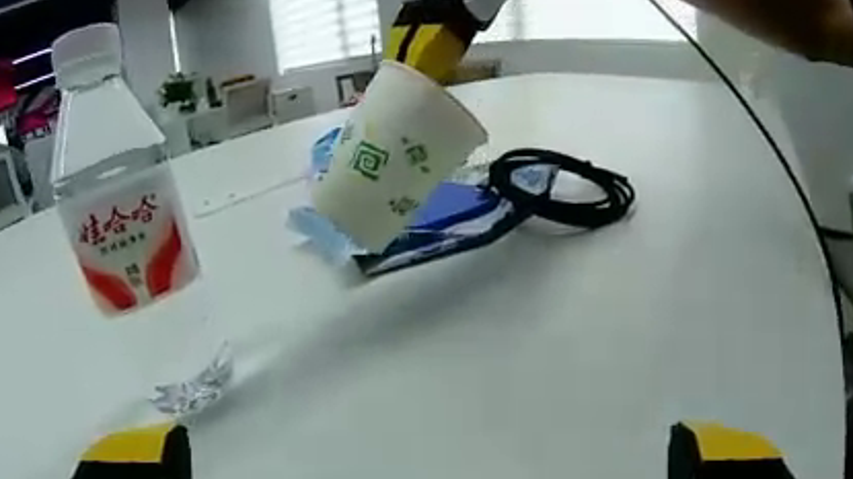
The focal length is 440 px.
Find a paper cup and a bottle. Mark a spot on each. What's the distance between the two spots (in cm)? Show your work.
Paper cup: at (410, 134), depth: about 19.8 cm
Bottle: at (112, 179), depth: about 12.6 cm
Offset across the image: about 10.9 cm
Depth offset = 19.8 - 12.6 = 7.2 cm
Straight-line distance = sqrt(offset across the image^2 + depth offset^2) = sqrt(10.9^2 + 7.2^2) = 13.1 cm
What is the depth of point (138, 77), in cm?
450.1
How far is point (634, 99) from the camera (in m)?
0.930
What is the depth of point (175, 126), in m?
2.738
